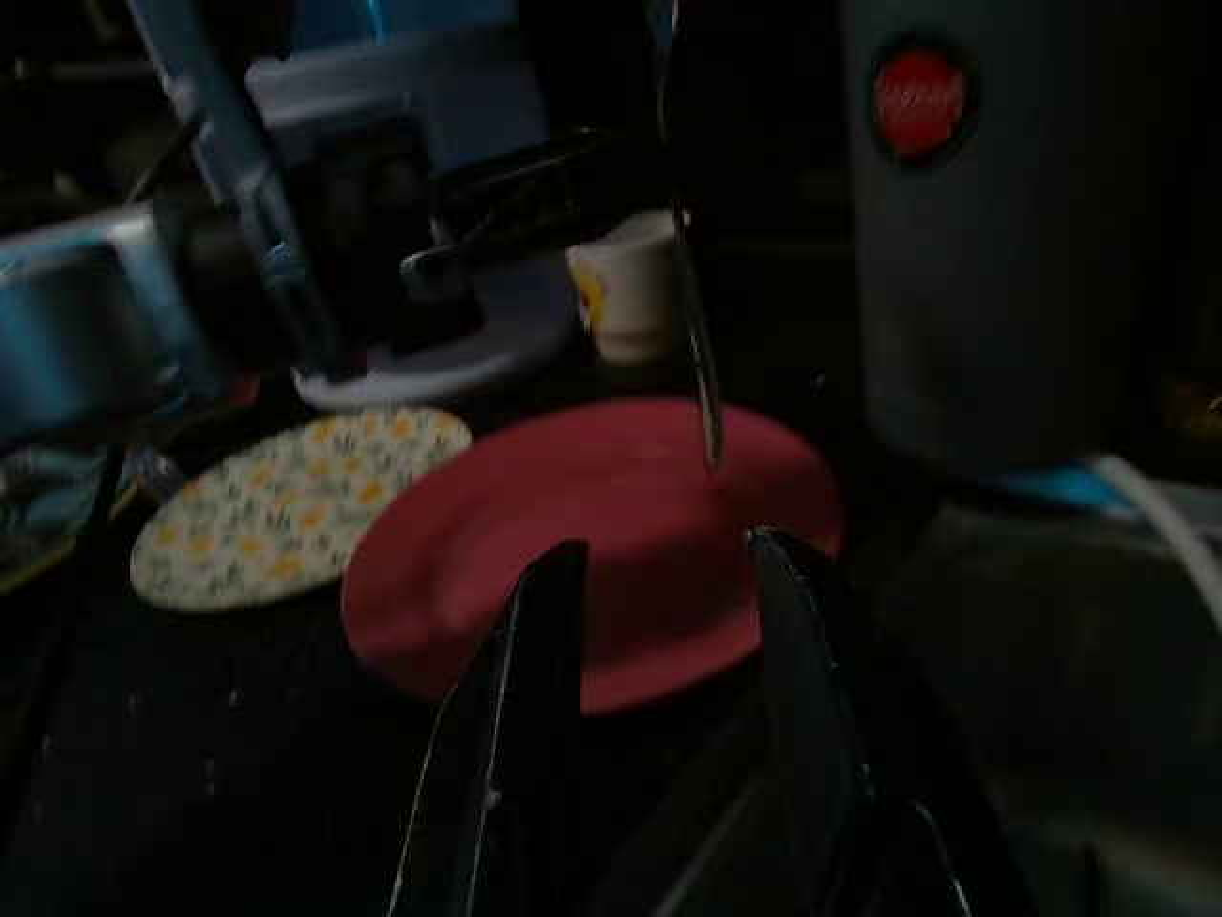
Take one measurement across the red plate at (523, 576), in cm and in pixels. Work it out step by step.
Physical span ≈ 21.1 cm
Opposite edges: (343, 622), (836, 499)
Span in pixels = sqrt((836 - 343)^2 + (622 - 499)^2) = 508 px
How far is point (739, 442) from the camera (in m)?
0.381
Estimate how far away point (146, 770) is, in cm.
27.2
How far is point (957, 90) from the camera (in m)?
0.261
